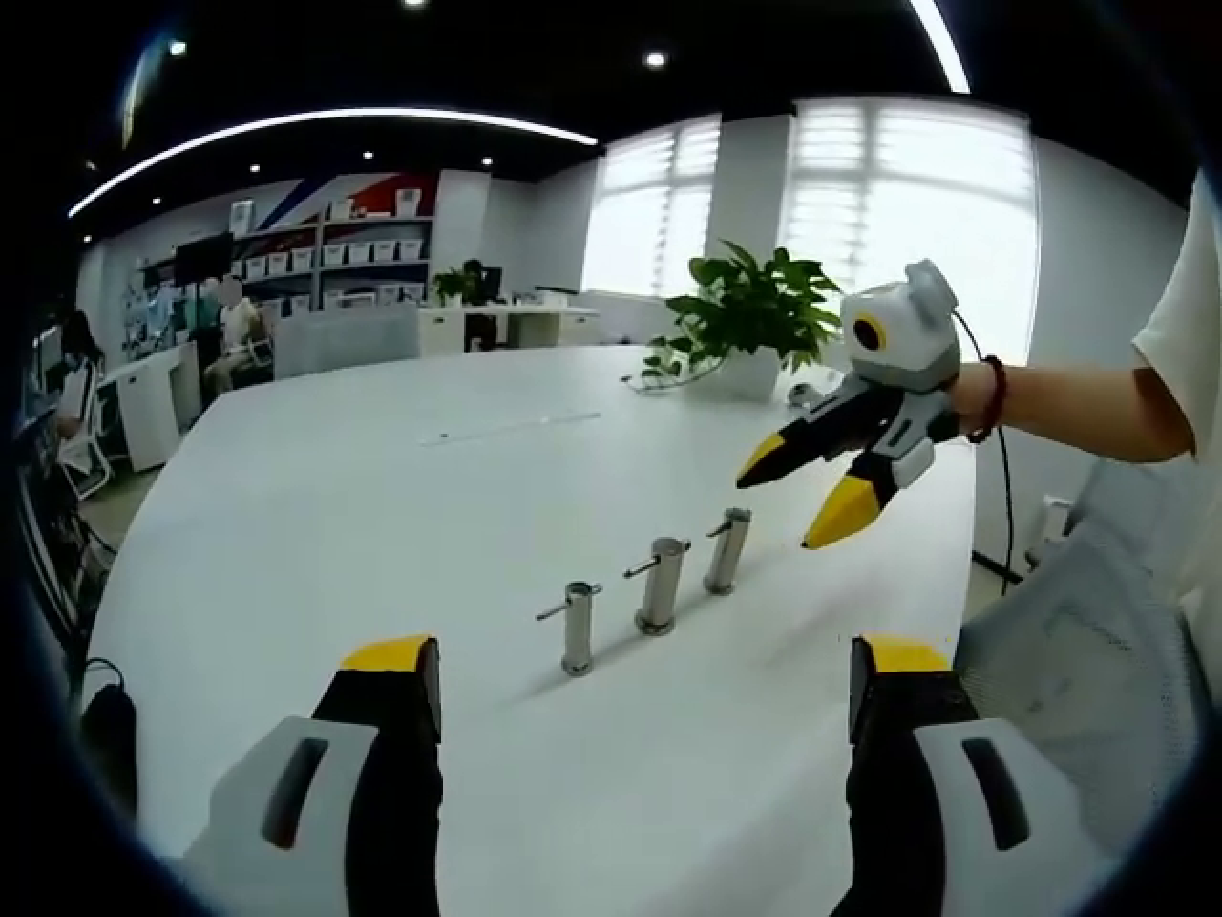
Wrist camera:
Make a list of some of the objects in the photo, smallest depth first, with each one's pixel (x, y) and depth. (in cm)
1. metal cylinder with pin: [655, 618], 24.4 cm
2. green potted plant: [749, 319], 79.9 cm
3. white window blind: [653, 193], 323.6 cm
4. white storage box: [333, 255], 334.0 cm
5. white storage box: [358, 253], 357.4 cm
6. white storage box: [407, 201], 373.0 cm
7. white storage box: [384, 251], 382.4 cm

